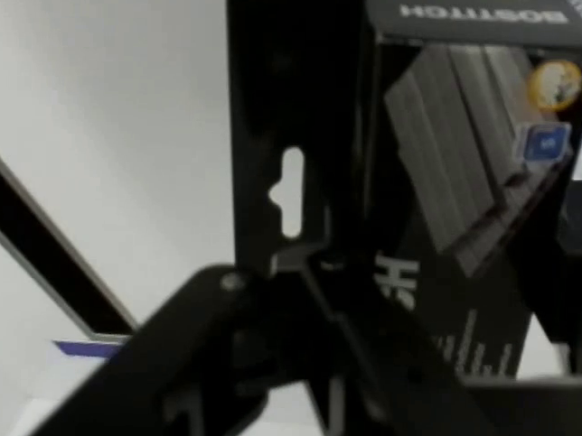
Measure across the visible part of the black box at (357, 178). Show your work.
True size ≈ 8.0 cm
Edge pixels: (233, 174), (564, 187)
Size in the image = √((564 - 233)² + (187 - 174)²) = 331 px
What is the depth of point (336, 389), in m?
0.105
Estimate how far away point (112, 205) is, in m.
0.456
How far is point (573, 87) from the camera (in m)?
0.122
